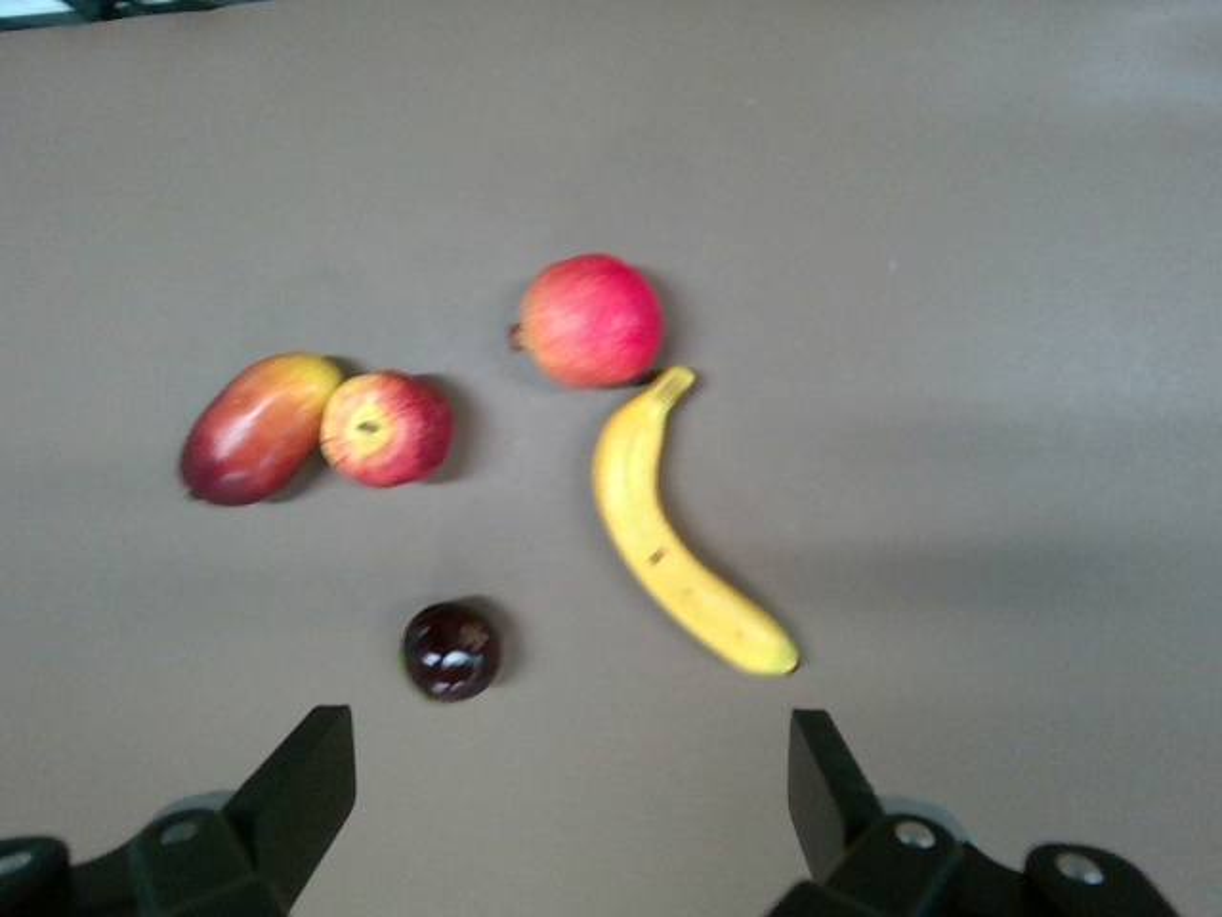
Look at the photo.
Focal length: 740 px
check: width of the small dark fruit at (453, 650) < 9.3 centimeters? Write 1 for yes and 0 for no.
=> 1
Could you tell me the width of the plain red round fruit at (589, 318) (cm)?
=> The plain red round fruit at (589, 318) has a width of 7.9 centimeters.
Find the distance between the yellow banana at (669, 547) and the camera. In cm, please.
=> The estimated depth of the yellow banana at (669, 547) from the camera is 42.7 centimeters.
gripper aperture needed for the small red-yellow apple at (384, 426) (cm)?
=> Edge to edge, the small red-yellow apple at (384, 426) spans 7.3 centimeters.
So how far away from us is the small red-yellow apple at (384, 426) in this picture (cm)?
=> The camera is separated from the small red-yellow apple at (384, 426) by 41.5 centimeters.
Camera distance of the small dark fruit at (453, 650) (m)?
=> Looking through the camera, the small dark fruit at (453, 650) is about 0.434 meters away.
